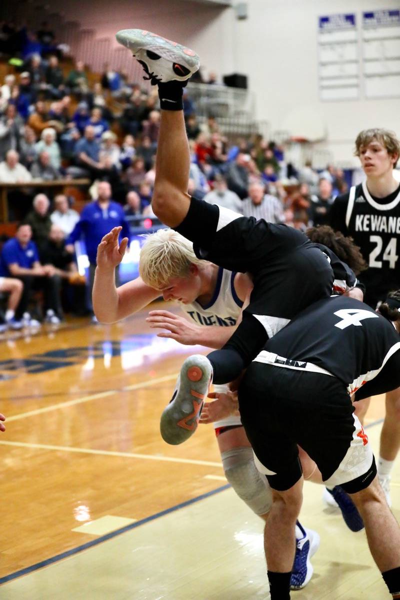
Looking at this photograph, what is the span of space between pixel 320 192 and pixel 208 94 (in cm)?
1048

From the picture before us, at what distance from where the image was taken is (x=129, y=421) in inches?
260

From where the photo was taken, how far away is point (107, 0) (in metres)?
27.0

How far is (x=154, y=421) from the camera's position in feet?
21.6

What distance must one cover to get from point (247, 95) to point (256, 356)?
2524 cm

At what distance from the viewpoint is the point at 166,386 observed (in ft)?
25.6

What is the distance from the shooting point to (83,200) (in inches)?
588

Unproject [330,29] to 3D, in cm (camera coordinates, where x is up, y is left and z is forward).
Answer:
(854, -411, 2630)

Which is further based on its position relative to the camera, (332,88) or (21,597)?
(332,88)

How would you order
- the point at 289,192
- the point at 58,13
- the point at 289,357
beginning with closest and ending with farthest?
the point at 289,357 < the point at 289,192 < the point at 58,13

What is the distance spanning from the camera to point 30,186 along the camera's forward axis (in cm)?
1341

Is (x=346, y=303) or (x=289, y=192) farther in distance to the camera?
(x=289, y=192)

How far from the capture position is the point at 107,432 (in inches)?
248

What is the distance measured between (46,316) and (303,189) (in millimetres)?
8438

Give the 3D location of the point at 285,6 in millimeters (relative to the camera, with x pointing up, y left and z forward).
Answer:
(9416, -2751, 26719)

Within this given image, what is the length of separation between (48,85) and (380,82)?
1205 centimetres

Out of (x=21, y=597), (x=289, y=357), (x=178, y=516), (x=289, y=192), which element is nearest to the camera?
(x=289, y=357)

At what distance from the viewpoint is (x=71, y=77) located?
1931 cm

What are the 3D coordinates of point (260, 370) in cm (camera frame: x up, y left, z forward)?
(-25, -21, 293)

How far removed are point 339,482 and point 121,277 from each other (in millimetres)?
10167

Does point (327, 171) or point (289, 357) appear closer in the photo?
point (289, 357)

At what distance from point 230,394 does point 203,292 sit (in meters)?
0.55

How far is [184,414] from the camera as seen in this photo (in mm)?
2797
